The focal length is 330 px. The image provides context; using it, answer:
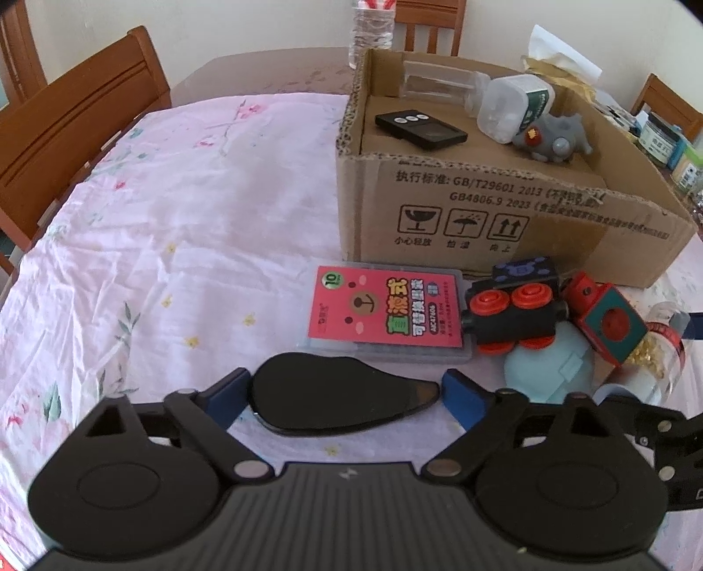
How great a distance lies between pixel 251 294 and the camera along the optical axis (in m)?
0.179

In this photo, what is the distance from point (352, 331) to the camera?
160 millimetres

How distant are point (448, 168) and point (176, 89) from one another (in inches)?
20.31

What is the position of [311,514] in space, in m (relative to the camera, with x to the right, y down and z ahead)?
(-0.006, 0.037, 0.047)

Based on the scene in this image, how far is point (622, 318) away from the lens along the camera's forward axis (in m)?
0.122

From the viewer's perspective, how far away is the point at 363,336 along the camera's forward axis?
0.158m

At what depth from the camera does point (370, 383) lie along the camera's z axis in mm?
141

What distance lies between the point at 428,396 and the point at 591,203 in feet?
0.423

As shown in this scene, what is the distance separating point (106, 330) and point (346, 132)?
0.584ft

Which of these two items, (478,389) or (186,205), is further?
(186,205)

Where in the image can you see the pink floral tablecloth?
(176,220)

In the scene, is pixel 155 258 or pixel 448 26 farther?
pixel 448 26

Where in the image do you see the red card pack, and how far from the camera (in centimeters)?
(387, 314), 16.5 centimeters

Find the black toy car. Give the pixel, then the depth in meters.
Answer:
(512, 312), 0.133 meters

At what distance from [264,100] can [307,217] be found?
21.7cm

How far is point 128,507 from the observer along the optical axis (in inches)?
1.57

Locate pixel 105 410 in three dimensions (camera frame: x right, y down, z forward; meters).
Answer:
(-0.070, 0.033, 0.071)

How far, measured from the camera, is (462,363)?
0.158m

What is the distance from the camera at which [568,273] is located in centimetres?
17.6

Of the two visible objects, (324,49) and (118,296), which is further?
(324,49)
